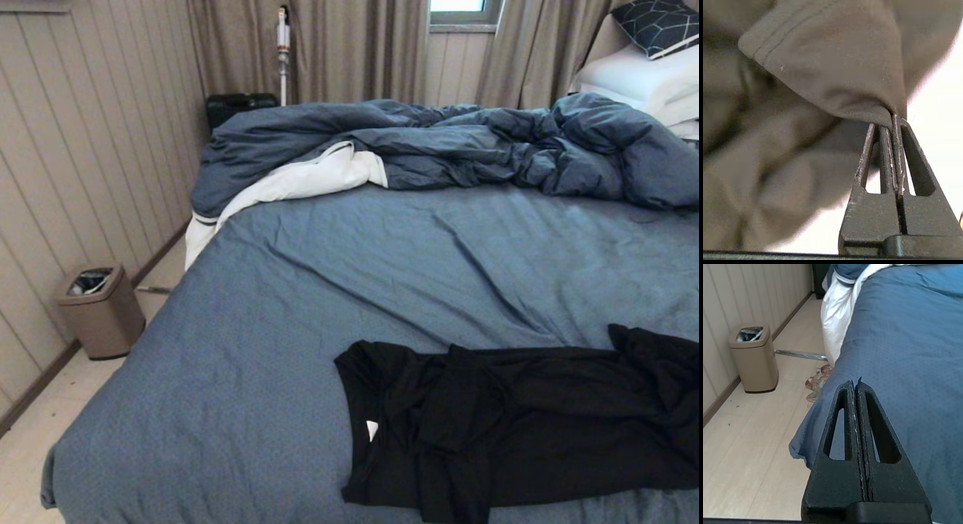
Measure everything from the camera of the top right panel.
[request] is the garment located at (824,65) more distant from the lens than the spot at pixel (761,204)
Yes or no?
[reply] No.
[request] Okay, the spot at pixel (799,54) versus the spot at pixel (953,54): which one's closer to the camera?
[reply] spot at pixel (799,54)
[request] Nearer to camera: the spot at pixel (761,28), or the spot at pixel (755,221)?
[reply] spot at pixel (761,28)
